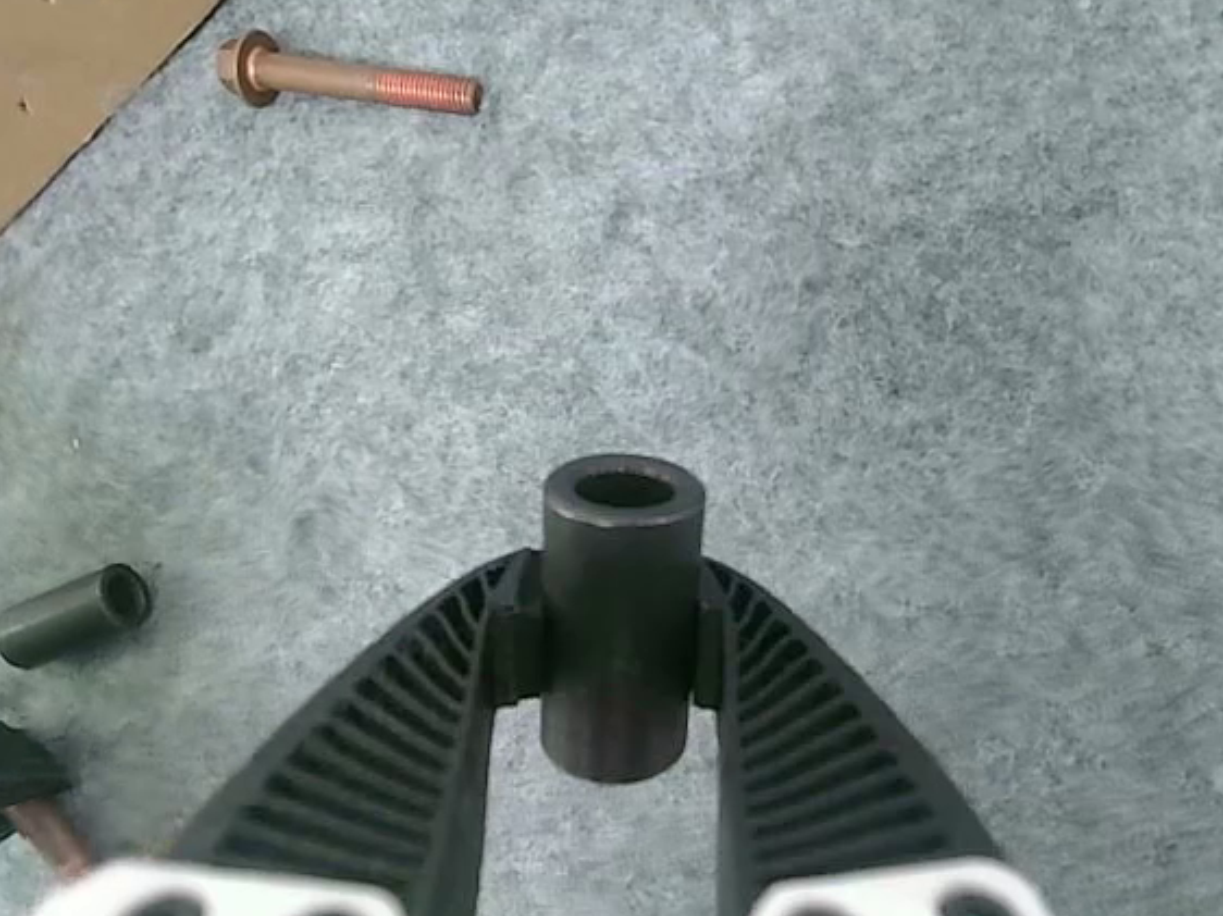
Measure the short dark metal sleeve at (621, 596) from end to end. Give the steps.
Physical size: about 4.2 cm
Endpoints: (615, 782), (626, 456)
Size in the image = sqrt((626 - 615)^2 + (782 - 456)^2) = 326 px
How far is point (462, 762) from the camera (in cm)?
9.5
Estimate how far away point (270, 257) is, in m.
0.274
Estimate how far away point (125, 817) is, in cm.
25.6
